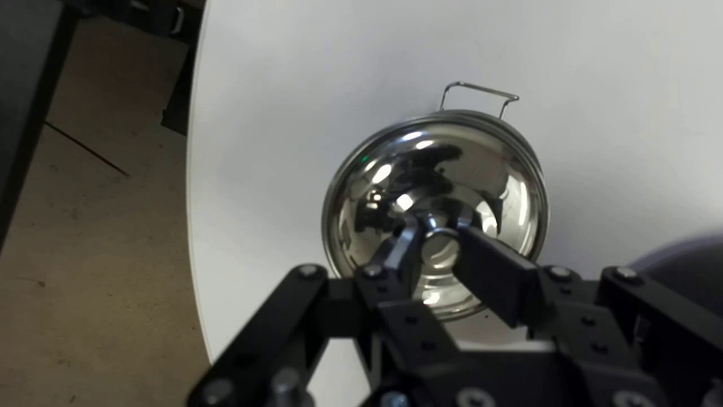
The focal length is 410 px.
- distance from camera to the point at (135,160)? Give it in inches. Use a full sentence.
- Looking through the camera, the point at (135,160) is about 40.2 inches away.
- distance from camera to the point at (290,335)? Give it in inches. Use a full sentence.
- The point at (290,335) sits 3.8 inches from the camera.
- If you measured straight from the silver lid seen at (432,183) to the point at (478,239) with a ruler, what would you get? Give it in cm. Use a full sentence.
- The Euclidean distance from the silver lid seen at (432,183) to the point at (478,239) measures 3.5 centimeters.
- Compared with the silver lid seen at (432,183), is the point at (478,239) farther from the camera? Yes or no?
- no
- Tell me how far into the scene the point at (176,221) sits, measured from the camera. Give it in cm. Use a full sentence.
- The camera is separated from the point at (176,221) by 107.6 centimeters.
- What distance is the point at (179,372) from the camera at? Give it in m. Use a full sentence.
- In camera coordinates, the point at (179,372) has a depth of 1.205 meters.
